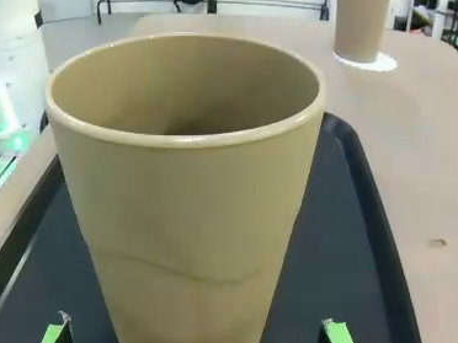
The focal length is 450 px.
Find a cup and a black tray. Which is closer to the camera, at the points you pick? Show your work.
Cup: pixel (201, 224), depth ≈ 11.7 cm
Black tray: pixel (344, 274), depth ≈ 27.7 cm
Depths: 11.7 < 27.7
Closer to the camera: cup
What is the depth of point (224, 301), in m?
0.14
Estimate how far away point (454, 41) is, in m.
2.29
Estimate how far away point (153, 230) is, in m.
0.12
